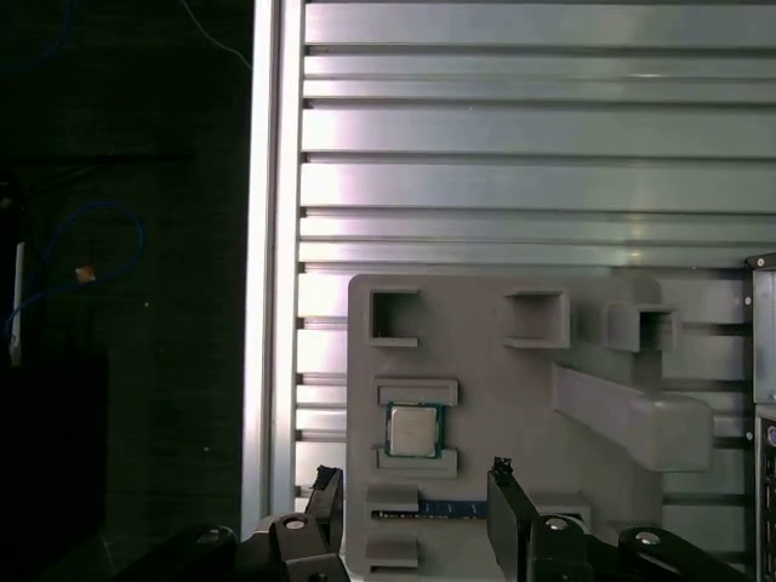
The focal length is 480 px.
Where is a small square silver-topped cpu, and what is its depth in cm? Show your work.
Location: (414, 424)
Opposite edges: (412, 456), (414, 405)
Apparent span = √((414 − 412)² + (456 − 405)²) = 51 px
Physical span ≈ 3.4 cm
Depth = focal length × physical span / apparent span = 480 × 3.4 / 51 = 32.0 cm
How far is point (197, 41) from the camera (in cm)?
123.1
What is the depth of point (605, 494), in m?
0.33
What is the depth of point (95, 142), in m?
1.23
